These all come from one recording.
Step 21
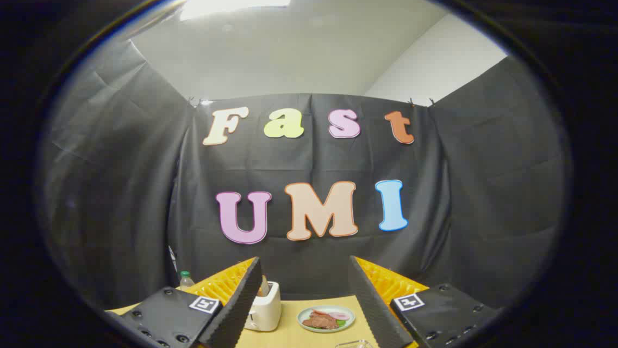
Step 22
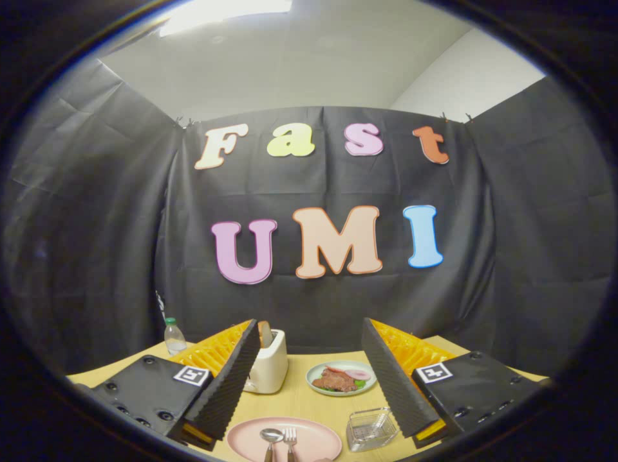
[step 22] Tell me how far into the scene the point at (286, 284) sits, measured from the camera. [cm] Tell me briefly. About 78.9 cm.
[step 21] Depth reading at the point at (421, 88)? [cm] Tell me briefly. Somewhere near 119.7 cm.
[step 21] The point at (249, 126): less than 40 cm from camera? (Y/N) N.
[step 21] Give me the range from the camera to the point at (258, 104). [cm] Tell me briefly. 105.4 cm from the camera.
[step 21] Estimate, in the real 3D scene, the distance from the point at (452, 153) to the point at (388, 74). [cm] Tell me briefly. Around 156.3 cm.
